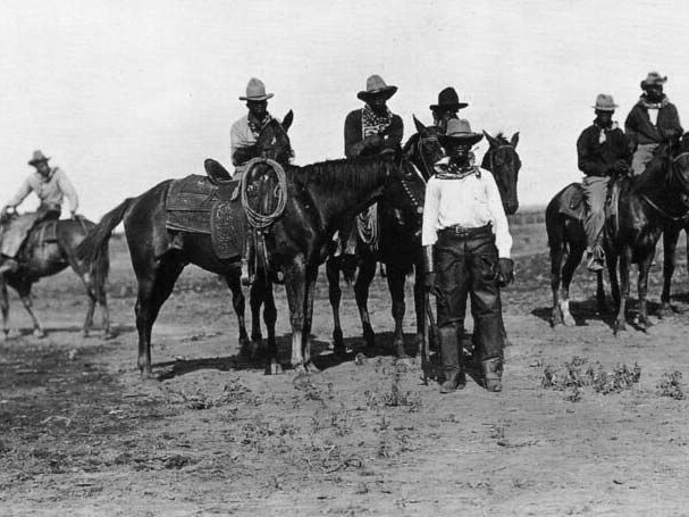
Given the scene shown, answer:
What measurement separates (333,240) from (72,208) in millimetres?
8661

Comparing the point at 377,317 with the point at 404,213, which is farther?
the point at 377,317

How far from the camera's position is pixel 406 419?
7.78 m

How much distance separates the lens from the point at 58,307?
2227 centimetres

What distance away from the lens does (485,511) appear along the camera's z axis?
17.1ft

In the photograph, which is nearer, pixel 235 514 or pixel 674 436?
pixel 235 514

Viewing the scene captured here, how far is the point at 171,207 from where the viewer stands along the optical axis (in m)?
10.8

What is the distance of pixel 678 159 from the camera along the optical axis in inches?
489

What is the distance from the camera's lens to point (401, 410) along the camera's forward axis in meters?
8.14

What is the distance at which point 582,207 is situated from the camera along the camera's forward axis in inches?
531

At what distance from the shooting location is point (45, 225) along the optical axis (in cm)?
1753

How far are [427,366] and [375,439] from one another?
2677 millimetres

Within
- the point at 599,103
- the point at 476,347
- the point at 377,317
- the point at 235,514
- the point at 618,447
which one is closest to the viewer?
the point at 235,514

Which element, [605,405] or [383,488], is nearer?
[383,488]

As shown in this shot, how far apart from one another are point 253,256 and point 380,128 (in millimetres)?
2198

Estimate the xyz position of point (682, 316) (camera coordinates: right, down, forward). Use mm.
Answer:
(5235, 896, 14068)

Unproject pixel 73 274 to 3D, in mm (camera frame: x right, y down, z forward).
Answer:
(-8392, 492, 28506)

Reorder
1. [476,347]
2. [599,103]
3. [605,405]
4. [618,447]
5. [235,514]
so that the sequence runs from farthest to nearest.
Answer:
[599,103] > [476,347] > [605,405] > [618,447] > [235,514]

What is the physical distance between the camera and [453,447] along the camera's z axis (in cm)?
680

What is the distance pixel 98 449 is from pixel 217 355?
5.73 meters

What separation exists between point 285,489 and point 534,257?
1894 centimetres

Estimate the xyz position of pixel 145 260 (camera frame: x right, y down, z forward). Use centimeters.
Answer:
(-236, 3, 1094)

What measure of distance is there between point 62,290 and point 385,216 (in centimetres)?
1746
